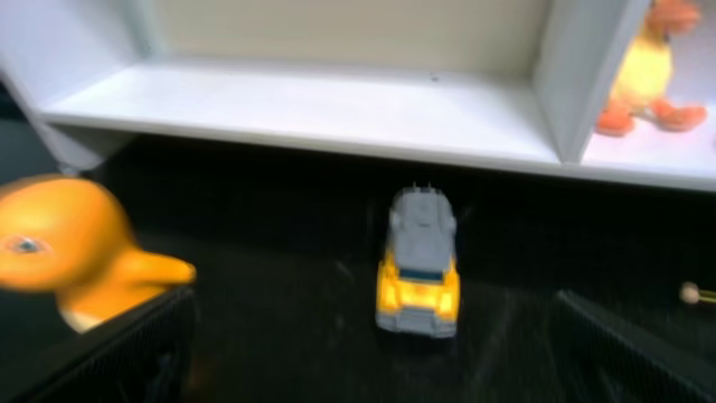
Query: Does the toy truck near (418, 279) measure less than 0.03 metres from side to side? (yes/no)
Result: no
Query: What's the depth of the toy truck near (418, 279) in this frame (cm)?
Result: 25.7 centimetres
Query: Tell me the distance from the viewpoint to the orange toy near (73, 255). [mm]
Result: 199 millimetres
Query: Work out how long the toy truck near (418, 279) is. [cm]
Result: 11.8 centimetres
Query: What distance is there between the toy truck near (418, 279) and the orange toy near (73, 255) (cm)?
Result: 21.2 centimetres
